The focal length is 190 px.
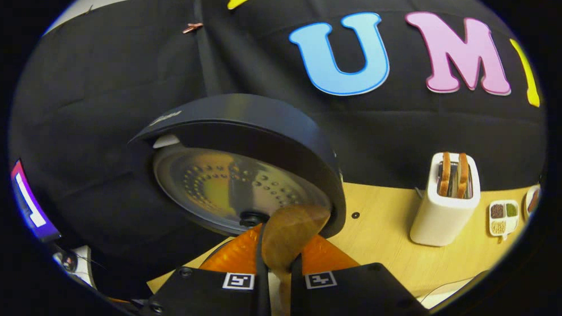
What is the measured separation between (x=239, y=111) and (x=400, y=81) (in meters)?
0.54

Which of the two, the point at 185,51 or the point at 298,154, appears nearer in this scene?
the point at 298,154

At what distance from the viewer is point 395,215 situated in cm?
42.1

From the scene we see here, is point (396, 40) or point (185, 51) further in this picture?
point (185, 51)

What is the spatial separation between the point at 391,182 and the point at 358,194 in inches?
7.19

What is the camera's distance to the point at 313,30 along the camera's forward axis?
0.45 meters

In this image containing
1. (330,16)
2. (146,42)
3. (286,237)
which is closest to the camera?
(286,237)

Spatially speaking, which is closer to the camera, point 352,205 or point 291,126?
point 291,126

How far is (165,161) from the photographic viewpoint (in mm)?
139

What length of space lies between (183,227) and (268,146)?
3.989ft

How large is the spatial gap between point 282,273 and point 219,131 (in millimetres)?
97

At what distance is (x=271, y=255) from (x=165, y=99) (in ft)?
3.06

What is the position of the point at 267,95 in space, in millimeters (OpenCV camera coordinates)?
(-49, -260, 628)

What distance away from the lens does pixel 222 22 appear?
0.60m

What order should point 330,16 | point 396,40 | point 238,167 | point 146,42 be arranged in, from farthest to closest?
point 146,42 → point 330,16 → point 396,40 → point 238,167

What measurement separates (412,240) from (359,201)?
0.24 m

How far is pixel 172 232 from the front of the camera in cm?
90.6

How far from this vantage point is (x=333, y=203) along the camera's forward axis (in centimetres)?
13.3

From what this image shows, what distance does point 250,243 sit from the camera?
4.25 inches

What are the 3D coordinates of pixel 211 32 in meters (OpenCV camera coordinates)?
(-0.342, -0.694, 0.647)

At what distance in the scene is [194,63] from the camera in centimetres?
74.9

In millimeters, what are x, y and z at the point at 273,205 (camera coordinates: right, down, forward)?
(-7, 55, 181)

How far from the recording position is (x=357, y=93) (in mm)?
512
